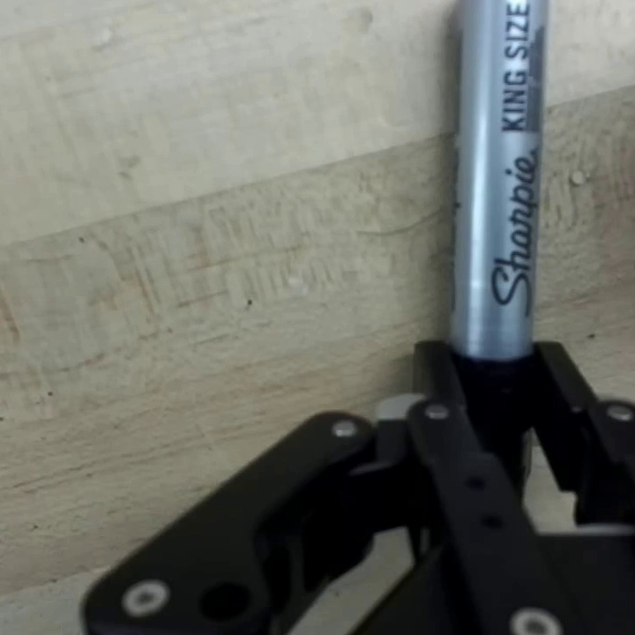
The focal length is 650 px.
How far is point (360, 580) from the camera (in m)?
0.20
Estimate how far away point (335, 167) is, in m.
0.17
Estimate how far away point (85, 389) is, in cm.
17.3
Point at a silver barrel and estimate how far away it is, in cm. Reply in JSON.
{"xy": [487, 327], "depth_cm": 15.5}
